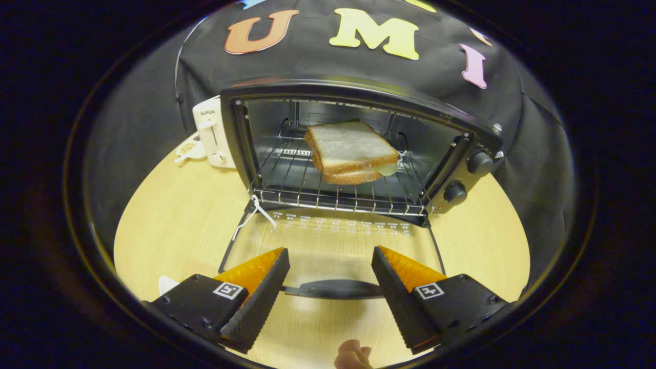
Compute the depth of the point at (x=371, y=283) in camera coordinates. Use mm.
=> The camera is 168 millimetres from the point at (x=371, y=283).
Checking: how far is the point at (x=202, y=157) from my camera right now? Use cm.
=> Close to 31.2 centimetres.
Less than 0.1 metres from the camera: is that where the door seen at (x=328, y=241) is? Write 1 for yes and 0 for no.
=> 0
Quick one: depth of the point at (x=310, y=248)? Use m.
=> I'd estimate 0.200 metres.
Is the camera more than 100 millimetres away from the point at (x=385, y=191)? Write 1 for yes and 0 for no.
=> 1
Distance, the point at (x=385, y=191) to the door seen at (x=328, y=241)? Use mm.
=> Best guess: 120 millimetres.
